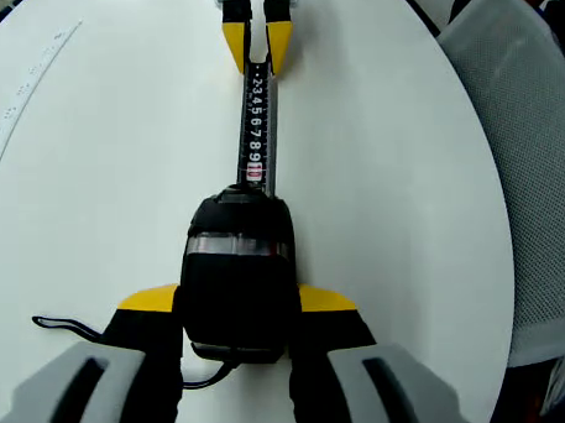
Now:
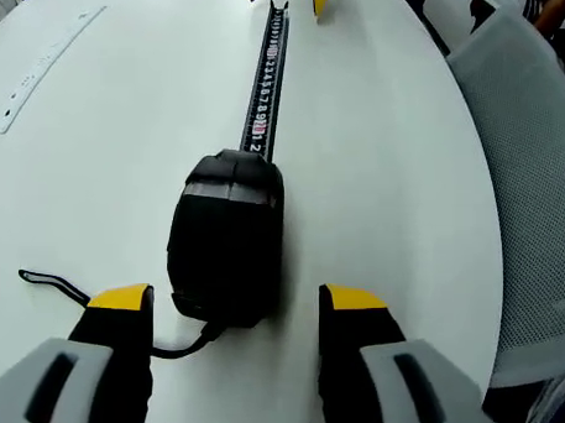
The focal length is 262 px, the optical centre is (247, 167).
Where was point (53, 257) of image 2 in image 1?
[63, 299]
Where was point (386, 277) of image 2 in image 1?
[396, 282]
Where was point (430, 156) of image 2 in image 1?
[431, 150]
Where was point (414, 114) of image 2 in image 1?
[411, 107]
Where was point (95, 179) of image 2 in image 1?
[92, 216]
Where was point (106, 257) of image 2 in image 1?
[116, 295]
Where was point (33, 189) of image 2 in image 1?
[31, 230]
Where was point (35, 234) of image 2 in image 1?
[40, 277]
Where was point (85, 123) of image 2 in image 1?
[73, 154]
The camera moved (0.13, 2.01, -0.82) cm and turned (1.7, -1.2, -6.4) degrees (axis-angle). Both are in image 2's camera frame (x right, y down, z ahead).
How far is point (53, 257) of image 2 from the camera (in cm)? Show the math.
Match in image 1: (63, 299)
Lens distortion: too large to triangulate
Depth ≈ 15.7 cm
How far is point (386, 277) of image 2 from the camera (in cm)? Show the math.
Match in image 1: (396, 282)
Lens distortion: too large to triangulate
Depth ≈ 15.4 cm
